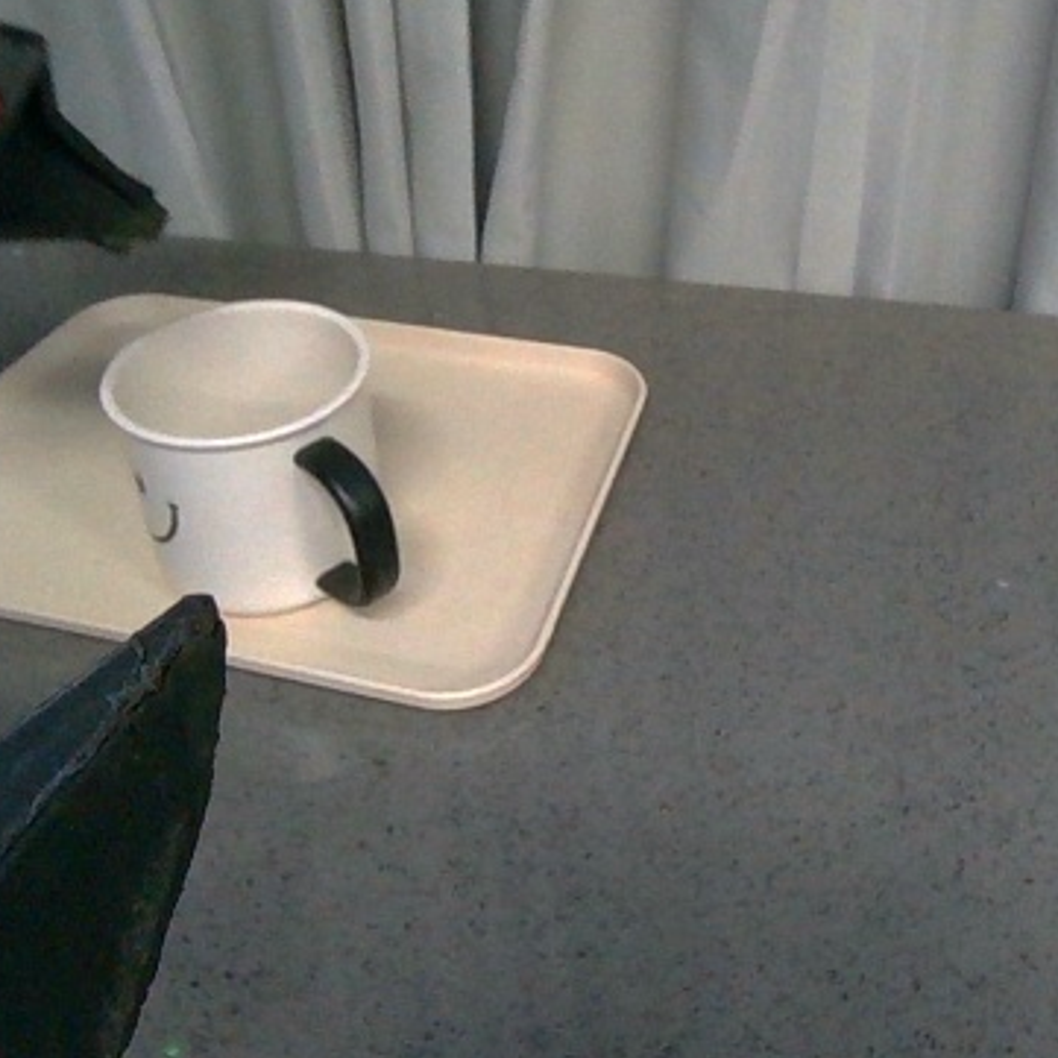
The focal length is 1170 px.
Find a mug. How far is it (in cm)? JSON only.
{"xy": [238, 405], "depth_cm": 48.0}
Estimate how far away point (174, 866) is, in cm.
9.0
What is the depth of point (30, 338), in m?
0.626
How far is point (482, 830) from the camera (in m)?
0.364
